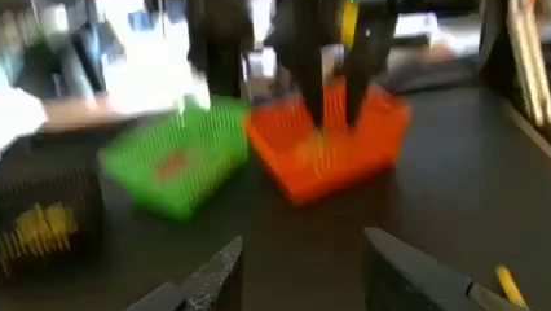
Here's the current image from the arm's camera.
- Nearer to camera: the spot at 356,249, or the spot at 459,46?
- the spot at 356,249
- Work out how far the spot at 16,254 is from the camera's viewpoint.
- 16 inches
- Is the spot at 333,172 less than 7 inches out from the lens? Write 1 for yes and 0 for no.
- 0
